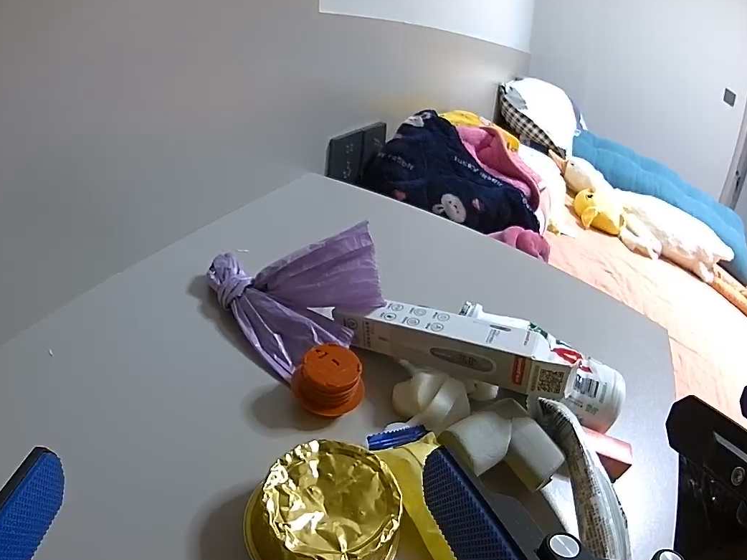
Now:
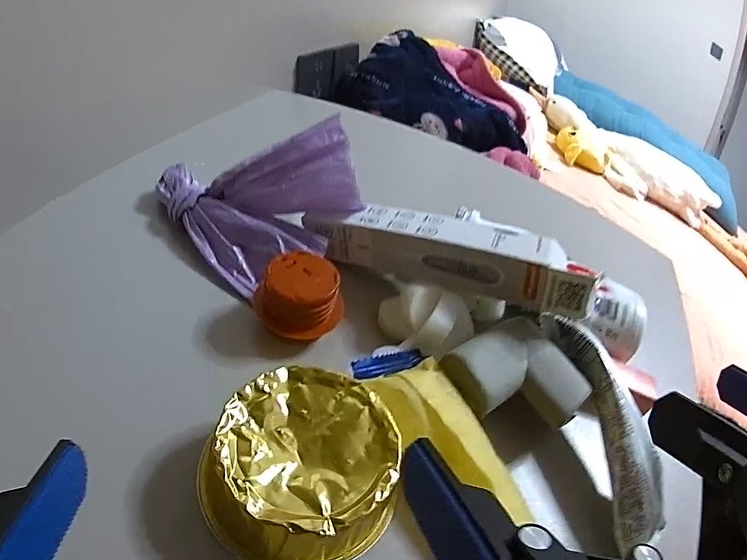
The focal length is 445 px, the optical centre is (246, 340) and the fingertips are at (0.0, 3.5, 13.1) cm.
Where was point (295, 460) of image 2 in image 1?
[322, 511]
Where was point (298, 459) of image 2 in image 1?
[323, 510]
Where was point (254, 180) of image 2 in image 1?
[294, 277]
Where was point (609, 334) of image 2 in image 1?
[589, 409]
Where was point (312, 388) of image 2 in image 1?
[337, 457]
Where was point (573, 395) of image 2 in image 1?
[549, 463]
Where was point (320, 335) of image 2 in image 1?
[344, 413]
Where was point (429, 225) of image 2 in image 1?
[437, 321]
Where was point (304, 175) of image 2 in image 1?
[336, 275]
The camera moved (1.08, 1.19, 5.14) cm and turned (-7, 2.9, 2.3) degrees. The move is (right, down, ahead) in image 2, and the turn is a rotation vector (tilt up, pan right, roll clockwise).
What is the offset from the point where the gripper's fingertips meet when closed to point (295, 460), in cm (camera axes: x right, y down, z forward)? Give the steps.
Same point in image 1: (322, 511)
Lens distortion: too large to triangulate
Depth by eye ≈ 14.5 cm
Right of the camera ≈ 1.6 cm
Down from the camera ≈ 4.1 cm
Offset = (right, down, depth) - fingertips = (1.6, 4.1, 14.5) - (0.0, 3.5, 13.1) = (1.6, 0.6, 1.4) cm
Between the fingers? maybe
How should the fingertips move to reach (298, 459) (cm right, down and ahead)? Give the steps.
Same point in image 1: (323, 510)
Lens distortion: too large to triangulate
Depth by eye ≈ 14.6 cm
Right of the camera = (x - centre x) · depth / focal length = (298 - 246) · 14.6 / 445 = 1.7 cm
Down from the camera = (y - centre y) · depth / focal length = (459 - 340) · 14.6 / 445 = 3.9 cm
Offset = (right, down, depth) - fingertips = (1.7, 3.9, 14.6) - (0.0, 3.5, 13.1) = (1.7, 0.4, 1.5) cm
Between the fingers? maybe
